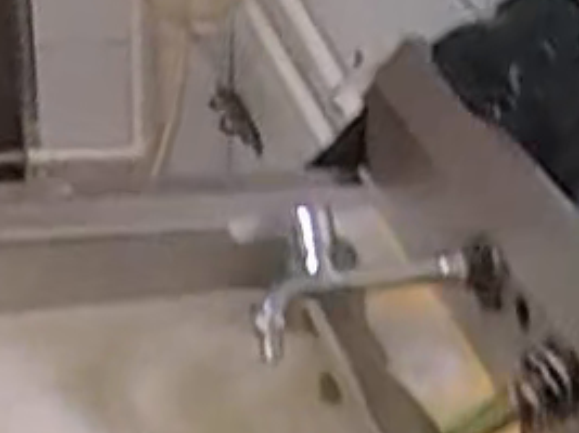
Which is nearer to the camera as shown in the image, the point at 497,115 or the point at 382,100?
the point at 497,115

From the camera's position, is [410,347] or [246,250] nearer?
[410,347]

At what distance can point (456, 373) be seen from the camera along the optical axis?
0.90 m

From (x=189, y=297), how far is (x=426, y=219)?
8.06 inches

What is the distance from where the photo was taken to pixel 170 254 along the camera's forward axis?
1.04m

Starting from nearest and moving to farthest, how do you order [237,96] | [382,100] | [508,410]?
[508,410]
[382,100]
[237,96]

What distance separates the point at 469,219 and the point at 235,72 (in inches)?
50.62

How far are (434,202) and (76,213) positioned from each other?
0.29 m

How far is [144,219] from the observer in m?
1.03

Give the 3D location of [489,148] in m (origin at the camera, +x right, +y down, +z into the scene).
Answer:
(0.158, -0.054, 1.011)

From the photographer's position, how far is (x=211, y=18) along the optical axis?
7.078 feet

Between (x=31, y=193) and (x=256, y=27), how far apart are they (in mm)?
1135

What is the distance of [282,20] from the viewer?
2080 millimetres

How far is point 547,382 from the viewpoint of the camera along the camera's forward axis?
2.525ft

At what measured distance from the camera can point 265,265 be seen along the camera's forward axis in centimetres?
105.2

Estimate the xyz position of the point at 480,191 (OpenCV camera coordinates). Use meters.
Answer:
(0.149, -0.020, 0.998)

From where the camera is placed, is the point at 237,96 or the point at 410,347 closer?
the point at 410,347

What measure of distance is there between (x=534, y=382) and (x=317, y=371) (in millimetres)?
238

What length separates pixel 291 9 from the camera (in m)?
2.06

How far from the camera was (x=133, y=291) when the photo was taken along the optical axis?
1.05 meters

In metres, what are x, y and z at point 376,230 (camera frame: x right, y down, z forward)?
(0.074, 0.012, 1.092)

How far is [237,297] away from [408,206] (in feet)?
0.53

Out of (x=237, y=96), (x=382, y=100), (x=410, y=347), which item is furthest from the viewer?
(x=237, y=96)
